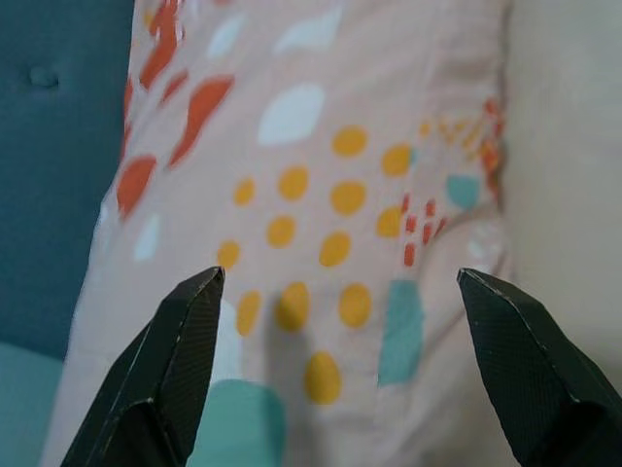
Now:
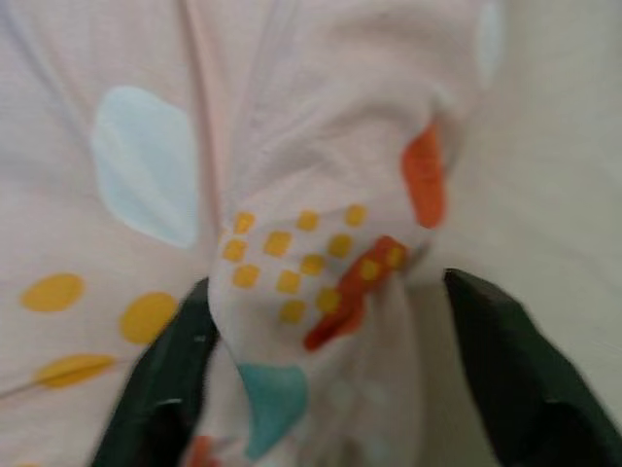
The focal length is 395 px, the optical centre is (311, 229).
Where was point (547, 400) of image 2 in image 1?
on the gripper
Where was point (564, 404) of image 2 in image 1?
on the gripper
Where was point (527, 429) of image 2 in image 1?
on the gripper
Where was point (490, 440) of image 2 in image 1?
on the gripper
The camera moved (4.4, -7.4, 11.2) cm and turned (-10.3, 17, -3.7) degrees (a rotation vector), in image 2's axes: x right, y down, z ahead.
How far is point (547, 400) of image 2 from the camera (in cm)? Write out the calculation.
In image 1: it moves with the camera, so can't triangulate
Depth by eye: about 7.0 cm
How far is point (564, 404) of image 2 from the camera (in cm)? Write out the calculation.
In image 1: it moves with the camera, so can't triangulate
Depth by eye: about 6.9 cm
